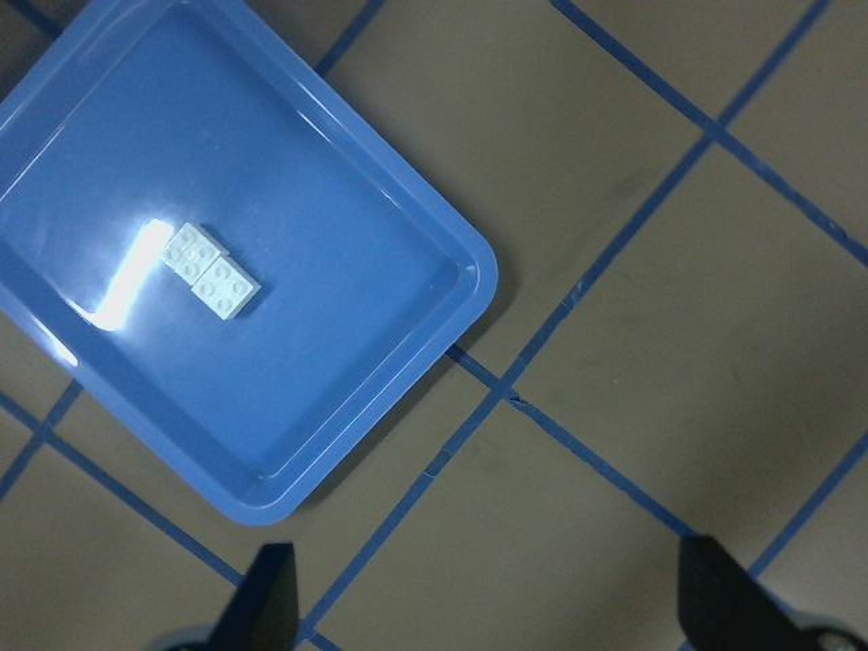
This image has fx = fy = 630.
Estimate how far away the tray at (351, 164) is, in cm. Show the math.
True size ≈ 33.2 cm
Opposite edges: (33, 69), (388, 409)
Size in pixels = √((388 - 33)² + (409 - 69)²) = 492 px
Depth = focal length · true size / size in pixels = 630 · 33.2 / 492 = 42.5 cm
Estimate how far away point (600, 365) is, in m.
0.46
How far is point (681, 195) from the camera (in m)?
0.45
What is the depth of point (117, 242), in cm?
46.0
